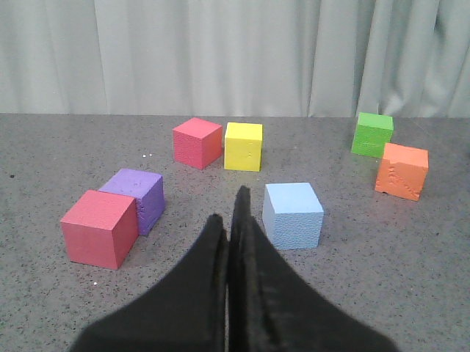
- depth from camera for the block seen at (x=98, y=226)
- 38.6 centimeters
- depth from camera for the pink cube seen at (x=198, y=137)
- 57.8 centimeters
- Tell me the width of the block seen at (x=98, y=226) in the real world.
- 9.2 centimeters
